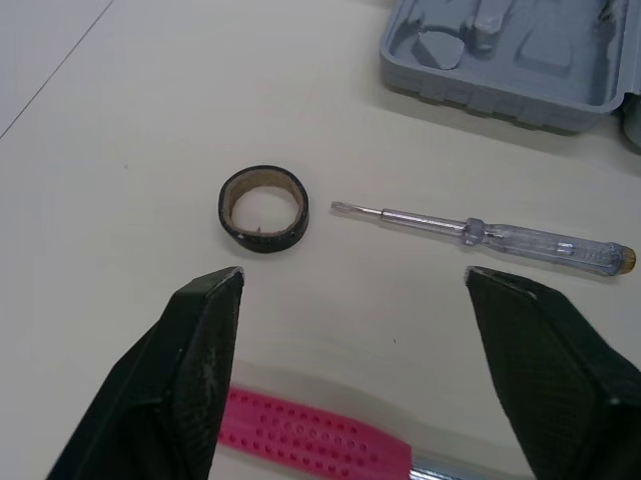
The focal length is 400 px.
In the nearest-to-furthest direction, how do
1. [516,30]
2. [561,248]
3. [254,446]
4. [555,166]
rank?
[254,446] < [561,248] < [555,166] < [516,30]

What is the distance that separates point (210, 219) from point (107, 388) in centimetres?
14.1

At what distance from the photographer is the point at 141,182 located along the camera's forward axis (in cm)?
20.6

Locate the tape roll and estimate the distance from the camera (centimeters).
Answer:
(264, 237), 17.6 centimeters

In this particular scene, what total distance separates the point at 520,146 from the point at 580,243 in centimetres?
5.9

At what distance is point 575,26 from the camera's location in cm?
22.7

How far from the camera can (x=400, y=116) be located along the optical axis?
0.703 feet

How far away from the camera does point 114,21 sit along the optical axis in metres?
0.255

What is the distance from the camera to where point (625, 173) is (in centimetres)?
19.7

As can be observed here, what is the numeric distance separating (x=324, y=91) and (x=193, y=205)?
9.7 centimetres

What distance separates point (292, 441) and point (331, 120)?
0.158 meters

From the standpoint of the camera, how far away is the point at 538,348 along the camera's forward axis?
7.0 cm

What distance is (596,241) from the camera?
179 mm

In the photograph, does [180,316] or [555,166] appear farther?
[555,166]

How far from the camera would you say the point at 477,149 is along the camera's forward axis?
205mm

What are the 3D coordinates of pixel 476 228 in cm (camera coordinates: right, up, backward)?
(7.2, 0.6, -18.3)

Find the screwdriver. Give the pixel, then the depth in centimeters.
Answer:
(482, 231), 18.3 centimeters

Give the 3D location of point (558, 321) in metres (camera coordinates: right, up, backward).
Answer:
(0.041, -0.014, -0.068)

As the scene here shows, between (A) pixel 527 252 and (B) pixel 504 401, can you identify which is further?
(A) pixel 527 252
